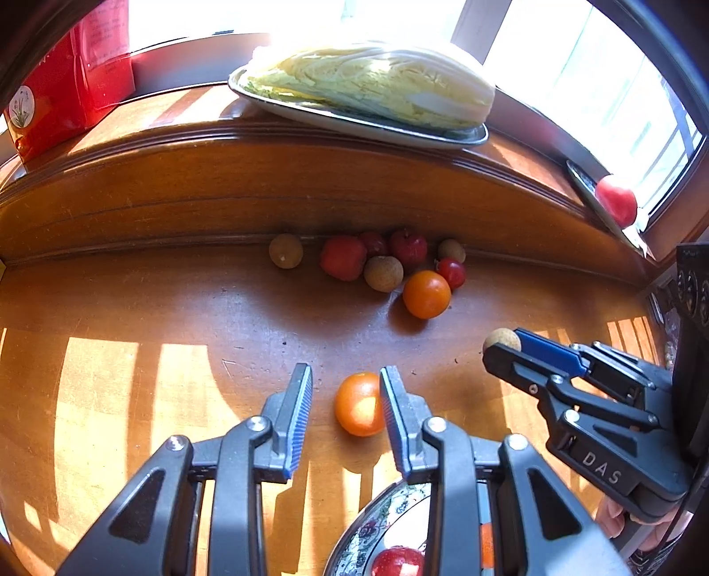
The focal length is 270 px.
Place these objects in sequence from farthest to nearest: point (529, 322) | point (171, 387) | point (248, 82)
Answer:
point (529, 322) → point (171, 387) → point (248, 82)

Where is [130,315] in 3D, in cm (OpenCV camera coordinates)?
(-15.2, 1.0, 15.1)

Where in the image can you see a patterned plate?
(359,539)

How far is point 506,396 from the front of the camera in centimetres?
17.7

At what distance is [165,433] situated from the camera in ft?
0.404

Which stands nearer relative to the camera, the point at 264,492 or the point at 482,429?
the point at 264,492

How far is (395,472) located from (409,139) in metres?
0.179

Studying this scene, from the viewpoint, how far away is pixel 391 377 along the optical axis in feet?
0.356

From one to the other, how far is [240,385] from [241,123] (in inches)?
6.12

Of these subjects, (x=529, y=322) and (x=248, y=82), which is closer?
(x=248, y=82)

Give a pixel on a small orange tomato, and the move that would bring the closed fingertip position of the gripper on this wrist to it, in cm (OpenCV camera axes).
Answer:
[359,404], offset (0.9, 1.8, 0.3)

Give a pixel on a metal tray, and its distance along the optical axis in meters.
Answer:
(266,107), 0.100 meters

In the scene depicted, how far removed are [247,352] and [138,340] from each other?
81mm

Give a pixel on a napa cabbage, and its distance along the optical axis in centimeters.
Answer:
[377,84], 10.6 centimeters

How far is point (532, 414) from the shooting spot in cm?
17.2

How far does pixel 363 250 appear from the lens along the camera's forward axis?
182mm

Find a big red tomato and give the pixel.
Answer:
(617, 200)

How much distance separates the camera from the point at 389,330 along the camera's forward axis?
18.6 centimetres

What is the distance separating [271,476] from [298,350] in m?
0.103

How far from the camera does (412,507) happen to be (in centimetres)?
12.3

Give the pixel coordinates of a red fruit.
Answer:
(398,562)

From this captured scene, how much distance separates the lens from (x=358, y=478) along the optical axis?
135 millimetres

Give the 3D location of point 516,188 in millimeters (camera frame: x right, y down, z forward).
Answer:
(138, -90, 170)
